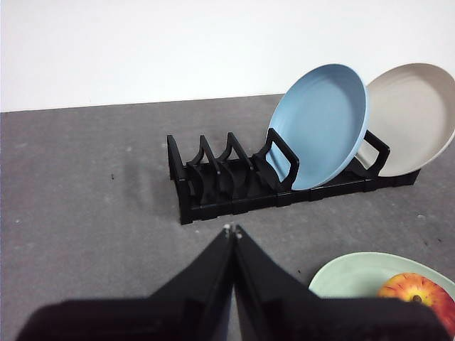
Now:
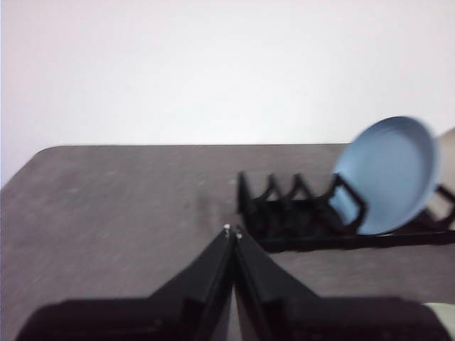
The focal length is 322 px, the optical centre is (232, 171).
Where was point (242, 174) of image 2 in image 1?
[170, 137]
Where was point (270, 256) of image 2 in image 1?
[205, 222]
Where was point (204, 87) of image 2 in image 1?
[123, 37]
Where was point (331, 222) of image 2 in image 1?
[266, 180]
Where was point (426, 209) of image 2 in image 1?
[356, 159]
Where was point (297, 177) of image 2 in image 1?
[230, 135]
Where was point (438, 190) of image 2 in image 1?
[367, 138]
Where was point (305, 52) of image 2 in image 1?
out of view
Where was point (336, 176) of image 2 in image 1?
[271, 131]
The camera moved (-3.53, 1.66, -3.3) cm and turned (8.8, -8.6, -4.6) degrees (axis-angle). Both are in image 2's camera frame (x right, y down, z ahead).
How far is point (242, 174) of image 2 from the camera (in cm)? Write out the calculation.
Match in image 1: (170, 137)
Lens distortion: small
Corrected for the turn = (170, 137) rotated by (-8.8, 8.6, 4.6) degrees = (220, 184)
Disparity in x = 220 - 242 = -22 px
Pixels from centre = 220 - 232 = -12 px
Depth = (focal length * move right - pixels from centre * move ahead) / disparity = (322 * (-3.53) - (-12) * (-3.3)) / (-22) = (-1136.66 - 39.6) / (-22) = -1176.26 / (-22) = 53.5 cm
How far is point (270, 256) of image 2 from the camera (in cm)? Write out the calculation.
Match in image 1: (205, 222)
Lens distortion: small
Corrected for the turn = (205, 222) rotated by (-8.8, 8.6, 4.6) degrees = (247, 274)
Disparity in x = 247 - 270 = -23 px
Pixels from centre = 247 - 232 = 15 px
Depth = (focal length * move right - pixels from centre * move ahead) / disparity = (322 * (-3.53) - 15 * (-3.3)) / (-23) = (-1136.66 - (-49.5)) / (-23) = -1087.16 / (-23) = 47.3 cm
